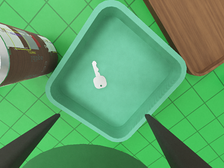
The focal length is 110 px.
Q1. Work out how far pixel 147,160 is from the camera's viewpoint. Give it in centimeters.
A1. Maybe 27.0 centimeters.

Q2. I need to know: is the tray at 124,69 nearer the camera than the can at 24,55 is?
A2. No

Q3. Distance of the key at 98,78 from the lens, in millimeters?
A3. Maybe 212 millimeters.

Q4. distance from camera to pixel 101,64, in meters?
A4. Roughly 0.209 meters.

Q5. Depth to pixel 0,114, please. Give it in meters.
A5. It's about 0.234 meters away.

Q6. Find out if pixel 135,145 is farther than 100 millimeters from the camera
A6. Yes

